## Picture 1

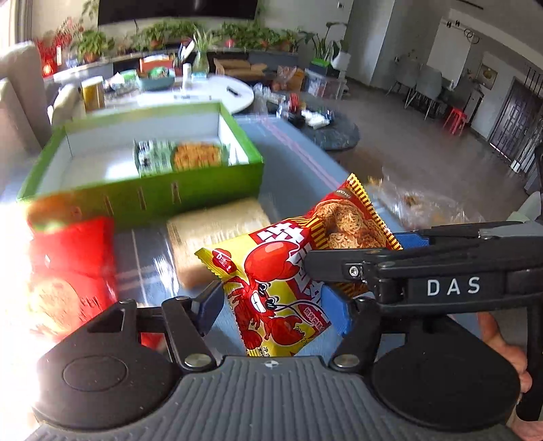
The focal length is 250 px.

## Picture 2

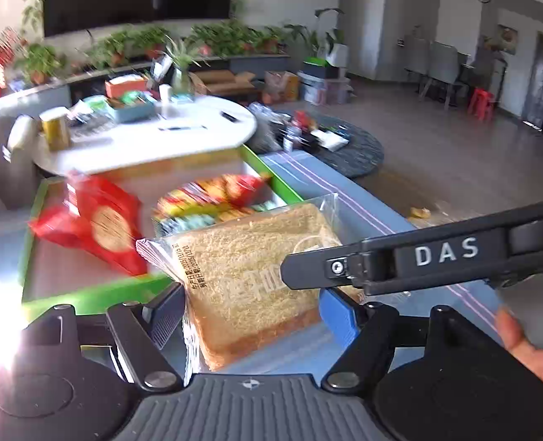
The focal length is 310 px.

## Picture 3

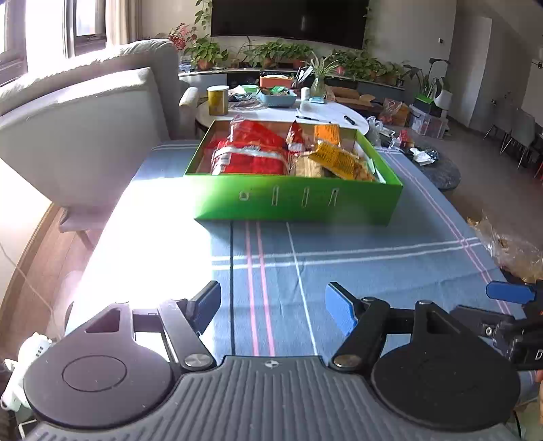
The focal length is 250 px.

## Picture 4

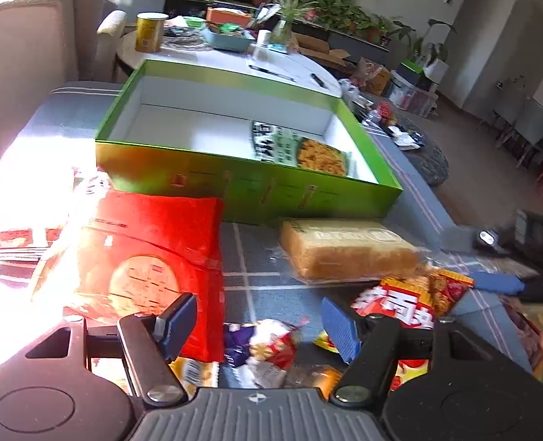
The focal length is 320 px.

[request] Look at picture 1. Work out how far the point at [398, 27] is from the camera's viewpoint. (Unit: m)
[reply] Roughly 2.87 m.
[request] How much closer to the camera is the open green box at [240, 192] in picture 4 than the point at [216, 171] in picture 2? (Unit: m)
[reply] 0.15 m.
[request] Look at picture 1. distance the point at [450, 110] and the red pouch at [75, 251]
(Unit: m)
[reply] Roughly 5.21 m.
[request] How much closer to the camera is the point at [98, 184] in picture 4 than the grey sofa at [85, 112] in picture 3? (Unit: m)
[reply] 0.20 m.
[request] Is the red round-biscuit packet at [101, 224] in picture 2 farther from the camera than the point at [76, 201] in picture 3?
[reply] No.
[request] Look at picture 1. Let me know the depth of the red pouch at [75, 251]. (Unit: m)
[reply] Roughly 0.17 m.
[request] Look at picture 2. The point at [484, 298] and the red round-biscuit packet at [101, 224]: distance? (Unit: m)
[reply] Roughly 0.42 m.
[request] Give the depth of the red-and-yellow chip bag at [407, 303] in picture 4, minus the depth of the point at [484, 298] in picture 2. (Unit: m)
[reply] -0.07 m.
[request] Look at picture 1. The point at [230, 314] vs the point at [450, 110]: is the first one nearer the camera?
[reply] Yes.
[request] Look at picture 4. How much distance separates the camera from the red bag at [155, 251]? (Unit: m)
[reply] Roughly 0.19 m.
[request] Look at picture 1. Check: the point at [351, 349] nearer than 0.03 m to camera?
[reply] No.
